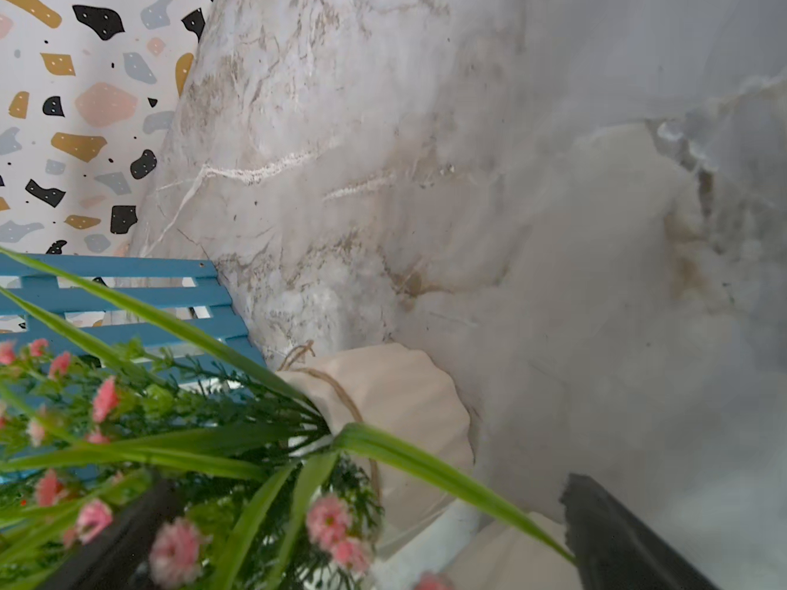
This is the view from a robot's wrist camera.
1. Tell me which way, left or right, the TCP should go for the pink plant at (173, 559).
left
